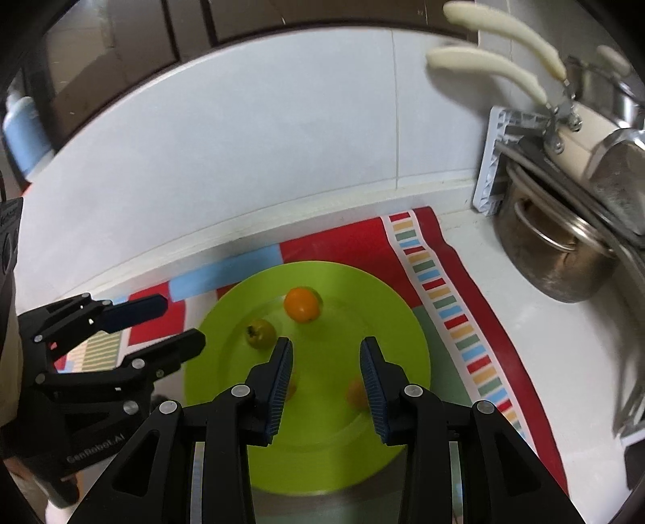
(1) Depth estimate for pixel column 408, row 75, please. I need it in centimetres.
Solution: 18 cm.
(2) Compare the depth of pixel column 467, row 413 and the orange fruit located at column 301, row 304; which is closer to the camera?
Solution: Pixel column 467, row 413.
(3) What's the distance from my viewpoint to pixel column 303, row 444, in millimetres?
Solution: 162 mm.
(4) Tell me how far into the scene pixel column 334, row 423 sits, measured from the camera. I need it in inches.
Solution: 7 in.
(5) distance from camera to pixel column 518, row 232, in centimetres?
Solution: 22 cm.
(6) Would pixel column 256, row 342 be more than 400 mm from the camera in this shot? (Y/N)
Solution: N.
